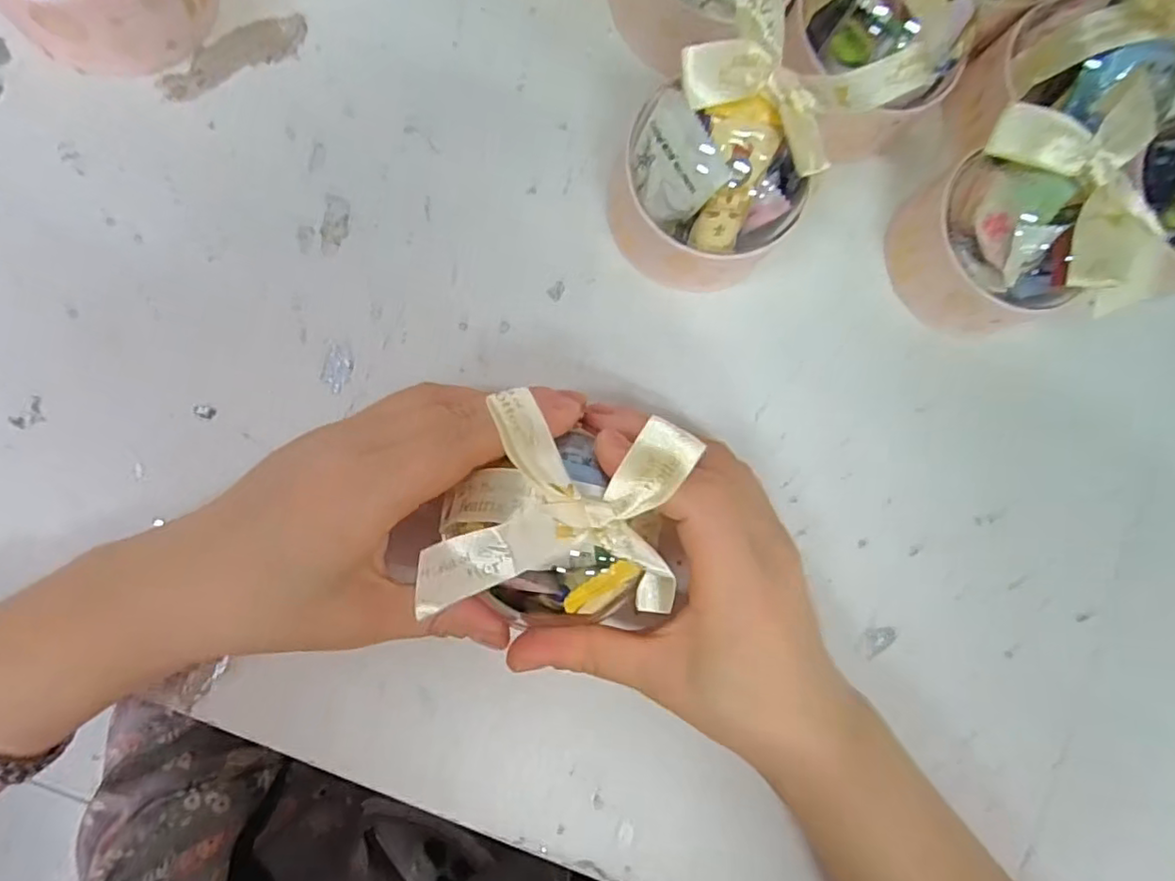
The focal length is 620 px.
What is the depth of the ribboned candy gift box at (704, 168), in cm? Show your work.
Edge pixels: (721, 83), (721, 288)
True size ≈ 8.6 cm
Size in the image = 288 − 83 = 205 px
Distance = focal length × true size / size in the image = 620 × 8.6 / 205 = 26.0 cm
